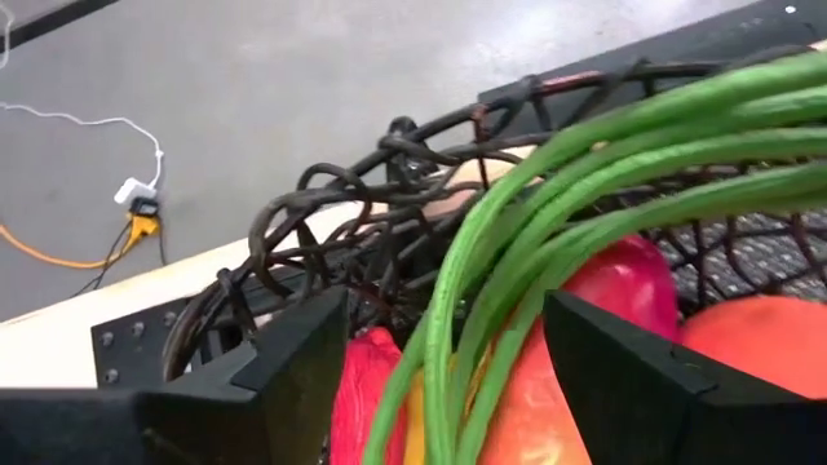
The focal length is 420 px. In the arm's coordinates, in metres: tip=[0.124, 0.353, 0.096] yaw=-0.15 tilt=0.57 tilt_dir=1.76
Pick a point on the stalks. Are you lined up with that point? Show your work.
Stalks: pixel (556, 194)
Spot straight below the gripper: (473, 311)
Gap right in the picture: about 0.033 m
Gap up in the picture: about 0.042 m
Picture right, in the arm's axes = (cos(yaw), sin(yaw)) = (cos(-0.15), sin(-0.15)) = (0.989, -0.149)
Picture up, in the arm's axes = (-sin(yaw), cos(yaw)) = (0.149, 0.989)
Move = gap right * picture right + gap up * picture up = 0.033 * (0.989, -0.149) + 0.042 * (0.149, 0.989) = (0.039, 0.037) m
Target = tip + move = (0.124, 0.353) + (0.039, 0.037) = (0.163, 0.390) m
Length of the move = sqrt(0.039^2 + 0.037^2) = 0.054 m
Lined up (within 0.02 m)? 0.054 >= 0.02, so no
